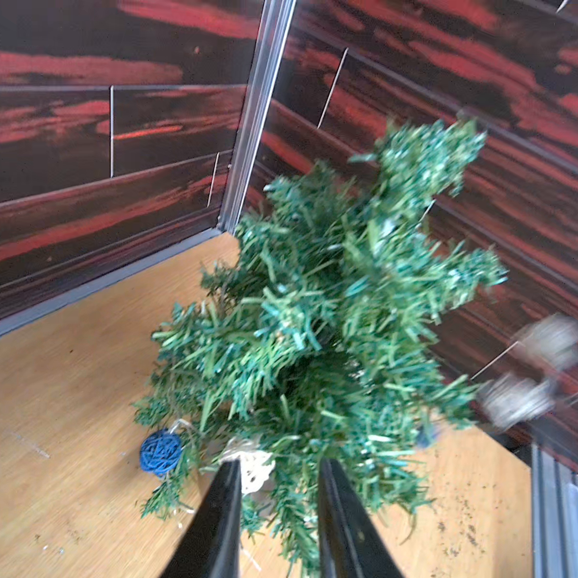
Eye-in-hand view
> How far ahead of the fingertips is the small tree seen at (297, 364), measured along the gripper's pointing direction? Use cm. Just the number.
10.4
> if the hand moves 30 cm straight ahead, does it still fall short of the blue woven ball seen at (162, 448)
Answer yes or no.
no
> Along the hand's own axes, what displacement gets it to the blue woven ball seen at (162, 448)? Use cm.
left by 8.4, then down by 11.9, then forward by 10.4
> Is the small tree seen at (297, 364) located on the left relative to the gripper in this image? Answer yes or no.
no
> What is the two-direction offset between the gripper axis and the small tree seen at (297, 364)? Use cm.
right by 1.5, then down by 4.4
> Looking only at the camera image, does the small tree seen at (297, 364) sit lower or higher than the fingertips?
higher
